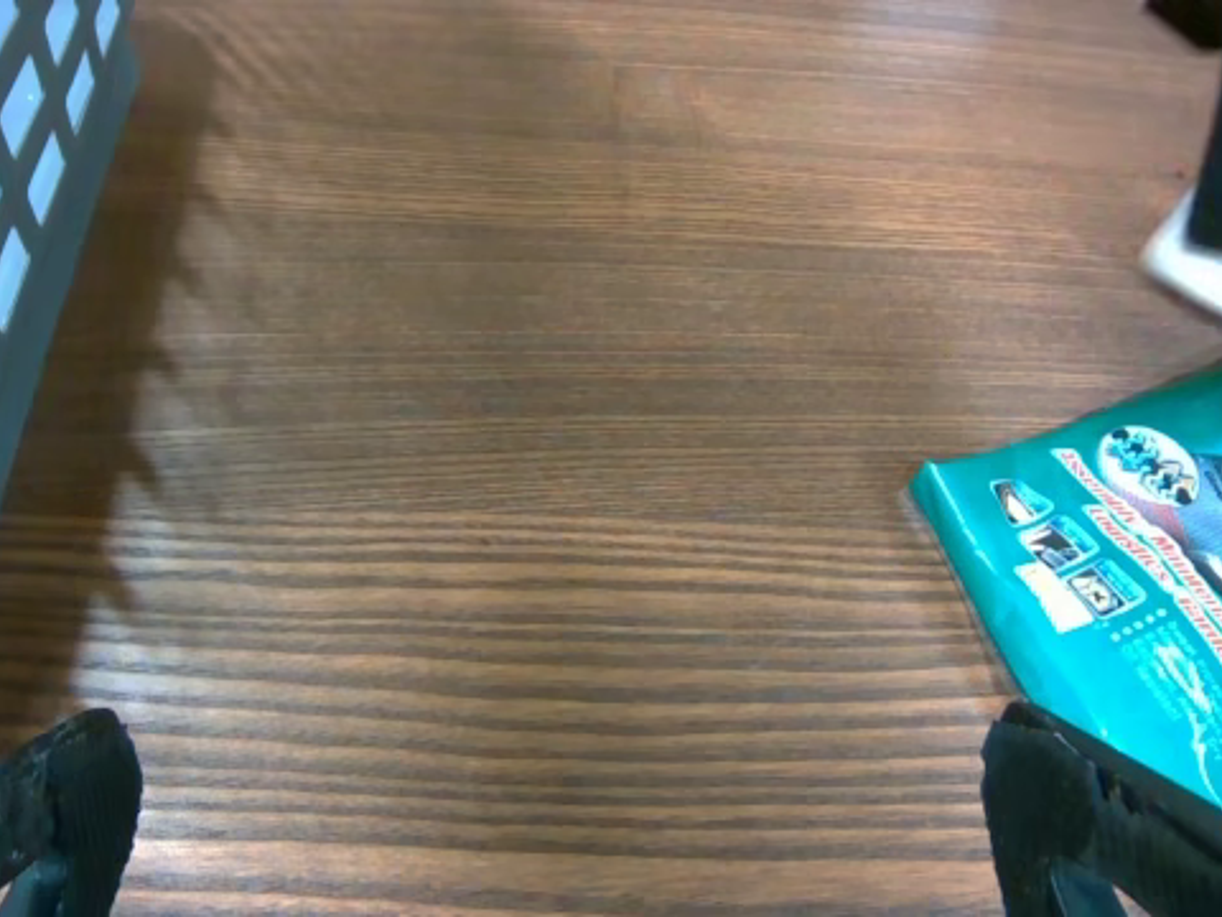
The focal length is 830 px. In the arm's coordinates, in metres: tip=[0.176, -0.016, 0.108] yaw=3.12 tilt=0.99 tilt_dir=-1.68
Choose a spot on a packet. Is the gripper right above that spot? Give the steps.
Packet: at (1159, 536)
Going straight down, the gripper lands at: (497, 849)
Error right in the picture ≈ 0.200 m
Error up in the picture ≈ 0.089 m
Picture right, in the arm's axes = (cos(yaw), sin(yaw)) = (cos(3.12), sin(3.12)) = (-1.000, 0.022)
Picture up, in the arm's axes = (-sin(yaw), cos(yaw)) = (-0.022, -1.000)
Move = error right * picture right + error up * picture up = 0.200 * (-1.000, 0.022) + 0.089 * (-0.022, -1.000) = (-0.202, -0.085) m
New position = tip + move = (0.176, -0.016) + (-0.202, -0.085) = (-0.026, -0.101) m
Distance to move = sqrt((-0.202)^2 + (-0.085)^2) = 0.219 m
Lined up (within 0.02 m)? 0.219 >= 0.02, so no
